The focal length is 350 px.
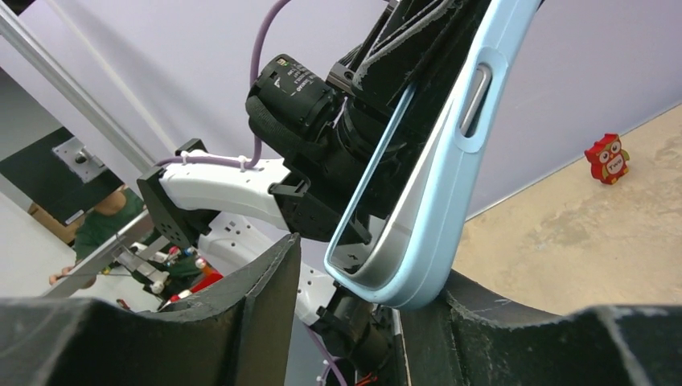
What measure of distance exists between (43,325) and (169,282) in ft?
5.768

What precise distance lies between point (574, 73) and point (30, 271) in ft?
9.954

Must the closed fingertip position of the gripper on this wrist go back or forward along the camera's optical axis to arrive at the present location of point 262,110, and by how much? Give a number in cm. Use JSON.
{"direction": "forward", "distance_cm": 11.9}

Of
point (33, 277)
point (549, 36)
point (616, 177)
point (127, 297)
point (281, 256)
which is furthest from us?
point (127, 297)

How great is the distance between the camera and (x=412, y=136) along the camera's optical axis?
0.158 metres

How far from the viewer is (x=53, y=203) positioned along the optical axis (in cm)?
97.7

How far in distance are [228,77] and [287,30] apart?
15.7 cm

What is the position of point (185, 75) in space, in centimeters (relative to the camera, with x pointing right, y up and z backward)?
(-32.6, 24.7, -69.8)

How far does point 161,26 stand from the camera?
659mm

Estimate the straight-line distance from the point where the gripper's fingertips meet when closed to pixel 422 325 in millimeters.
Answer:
65

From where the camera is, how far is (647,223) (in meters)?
0.456

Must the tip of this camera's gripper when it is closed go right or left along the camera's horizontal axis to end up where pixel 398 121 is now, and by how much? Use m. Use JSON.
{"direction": "right", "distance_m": 0.026}

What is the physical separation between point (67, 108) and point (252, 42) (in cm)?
54.7

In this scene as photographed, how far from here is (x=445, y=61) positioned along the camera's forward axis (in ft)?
0.462

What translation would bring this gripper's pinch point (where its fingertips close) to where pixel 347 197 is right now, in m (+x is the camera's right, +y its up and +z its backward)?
(0.002, 0.026, -0.140)

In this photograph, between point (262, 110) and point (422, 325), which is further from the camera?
point (262, 110)

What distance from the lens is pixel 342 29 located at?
606mm

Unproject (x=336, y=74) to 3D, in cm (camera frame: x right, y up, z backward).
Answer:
(-0.5, 6.2, -17.6)

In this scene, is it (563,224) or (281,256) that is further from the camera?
(563,224)

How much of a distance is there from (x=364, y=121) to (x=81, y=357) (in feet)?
0.651

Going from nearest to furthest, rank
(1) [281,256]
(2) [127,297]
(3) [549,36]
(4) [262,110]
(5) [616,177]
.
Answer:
(1) [281,256]
(4) [262,110]
(5) [616,177]
(3) [549,36]
(2) [127,297]

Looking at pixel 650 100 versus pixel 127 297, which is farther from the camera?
pixel 127 297

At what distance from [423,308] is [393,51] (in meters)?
0.107

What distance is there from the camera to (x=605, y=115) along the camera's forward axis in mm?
642

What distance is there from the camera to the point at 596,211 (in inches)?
20.47

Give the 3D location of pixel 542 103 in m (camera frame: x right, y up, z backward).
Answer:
(0.361, 0.175, -0.641)

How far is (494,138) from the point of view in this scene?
67.6cm
